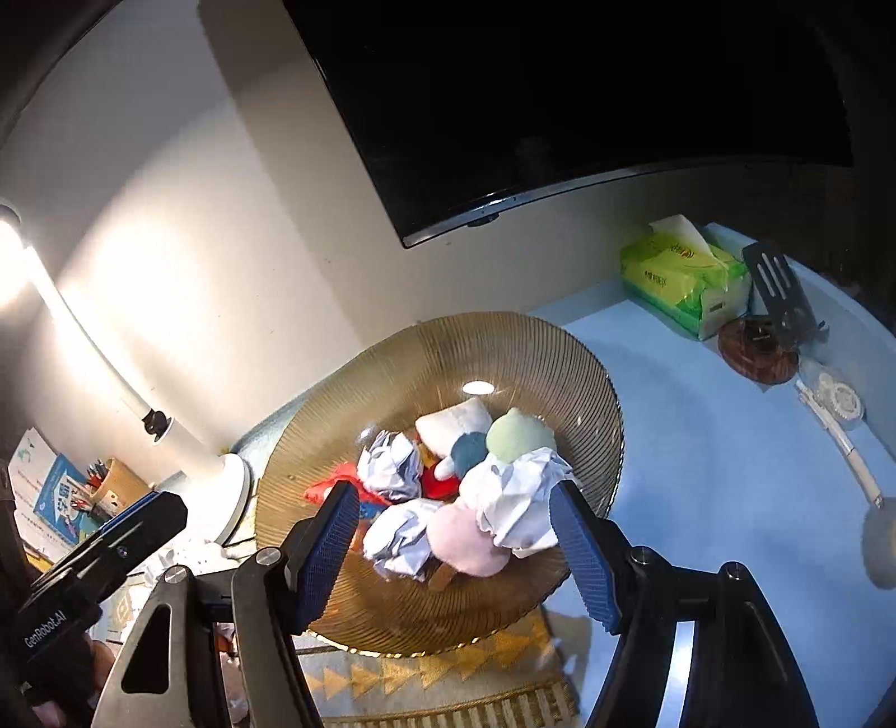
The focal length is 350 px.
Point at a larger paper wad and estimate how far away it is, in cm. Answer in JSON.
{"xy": [521, 499], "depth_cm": 16.5}
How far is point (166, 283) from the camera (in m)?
0.27
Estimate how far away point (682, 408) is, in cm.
23.8
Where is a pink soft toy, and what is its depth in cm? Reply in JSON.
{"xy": [465, 541], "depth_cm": 19.2}
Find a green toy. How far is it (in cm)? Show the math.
Position in the image: (518, 434)
Opposite edges: (486, 442), (546, 425)
Apparent size = sqrt((546 - 486)^2 + (442 - 425)^2) = 62 px
True size ≈ 4.2 cm
Depth = focal length * true size / apparent size = 350 * 4.2 / 62 = 23.7 cm
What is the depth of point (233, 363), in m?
0.36
